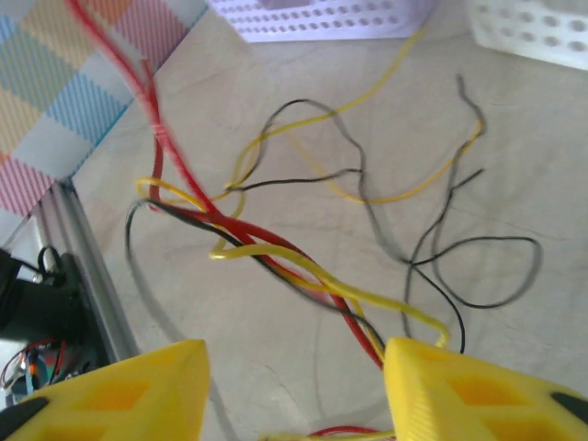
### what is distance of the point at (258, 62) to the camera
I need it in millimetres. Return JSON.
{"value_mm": 427}

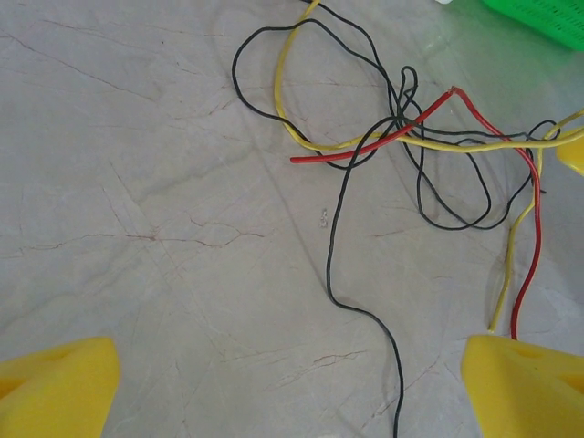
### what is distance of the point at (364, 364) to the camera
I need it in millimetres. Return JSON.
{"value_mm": 183}

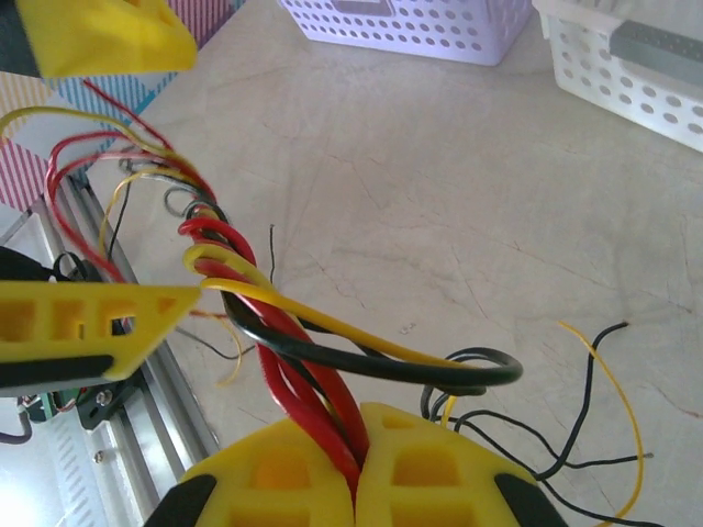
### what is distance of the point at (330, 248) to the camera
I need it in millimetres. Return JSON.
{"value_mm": 354}

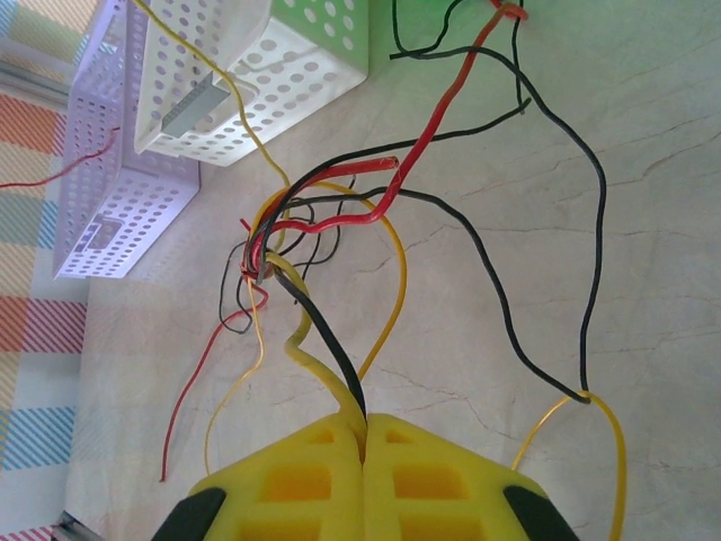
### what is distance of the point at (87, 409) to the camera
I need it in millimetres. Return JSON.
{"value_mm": 640}

